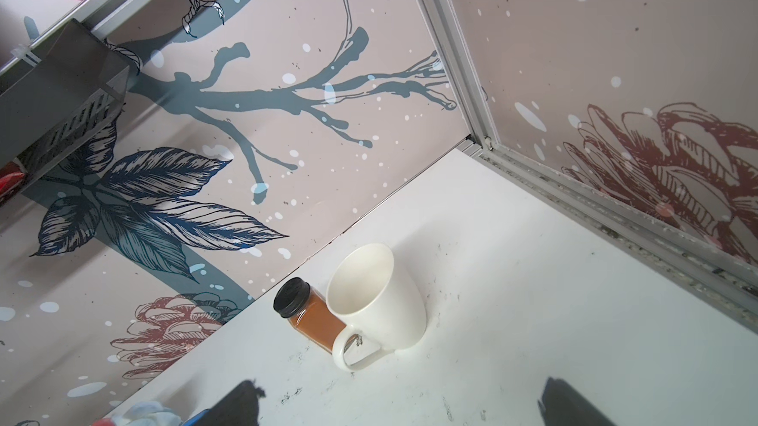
**Question:** Hand placement for shoving the brown jar away from the gripper: right or left side of it, from the camera's view?
**Answer:** right

**Question:** If the gripper closed right now aiming at the brown jar, on which side of the gripper, from the camera's view, would the brown jar be left behind, left or right?
**Answer:** left

